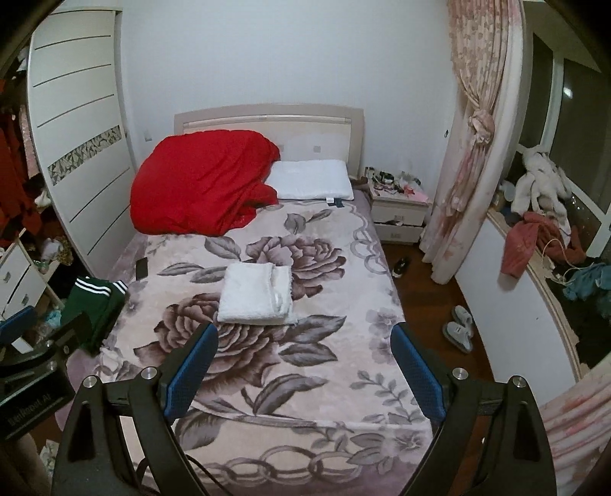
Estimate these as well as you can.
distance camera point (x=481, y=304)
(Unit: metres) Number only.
1.155
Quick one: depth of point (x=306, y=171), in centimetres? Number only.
149.9
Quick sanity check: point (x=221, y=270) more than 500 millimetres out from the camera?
Yep.
